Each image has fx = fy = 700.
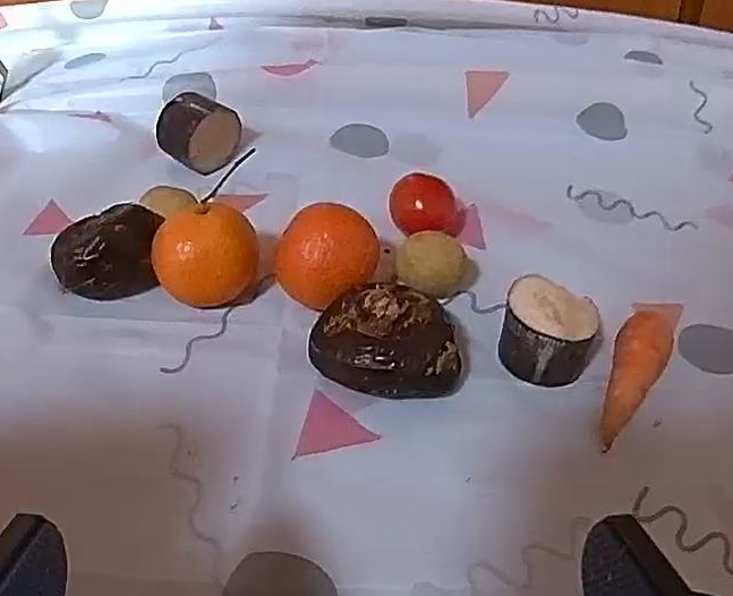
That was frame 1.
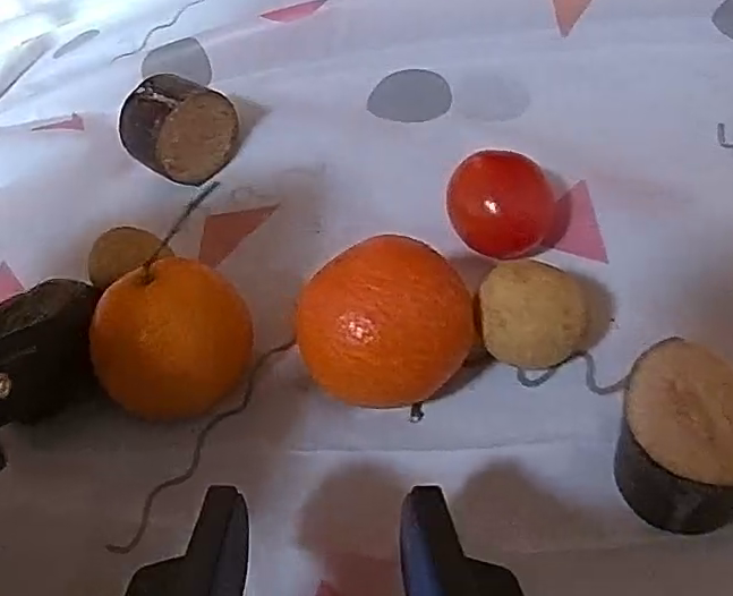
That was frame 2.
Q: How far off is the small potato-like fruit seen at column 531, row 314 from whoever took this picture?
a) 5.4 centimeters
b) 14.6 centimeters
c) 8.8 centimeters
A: b
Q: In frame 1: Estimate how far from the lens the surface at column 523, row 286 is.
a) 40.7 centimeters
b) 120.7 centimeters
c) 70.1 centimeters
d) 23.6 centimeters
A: d
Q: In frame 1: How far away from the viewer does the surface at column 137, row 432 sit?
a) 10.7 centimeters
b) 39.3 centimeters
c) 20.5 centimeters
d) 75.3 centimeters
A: c
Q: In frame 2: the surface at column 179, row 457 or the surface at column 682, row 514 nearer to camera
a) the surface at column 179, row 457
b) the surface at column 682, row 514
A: b
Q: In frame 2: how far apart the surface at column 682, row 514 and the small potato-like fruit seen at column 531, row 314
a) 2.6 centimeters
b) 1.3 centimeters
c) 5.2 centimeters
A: c
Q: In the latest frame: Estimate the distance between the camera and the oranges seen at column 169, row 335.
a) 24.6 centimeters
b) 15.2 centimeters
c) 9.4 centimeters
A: b
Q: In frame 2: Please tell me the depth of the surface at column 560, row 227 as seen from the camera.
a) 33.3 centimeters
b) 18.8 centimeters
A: b
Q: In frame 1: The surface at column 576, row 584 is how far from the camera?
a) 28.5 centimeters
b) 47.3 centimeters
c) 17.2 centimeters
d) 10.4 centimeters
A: c
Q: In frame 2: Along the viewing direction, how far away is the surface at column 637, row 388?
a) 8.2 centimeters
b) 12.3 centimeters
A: b
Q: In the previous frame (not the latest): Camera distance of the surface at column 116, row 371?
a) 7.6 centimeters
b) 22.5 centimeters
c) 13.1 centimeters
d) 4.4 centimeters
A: b
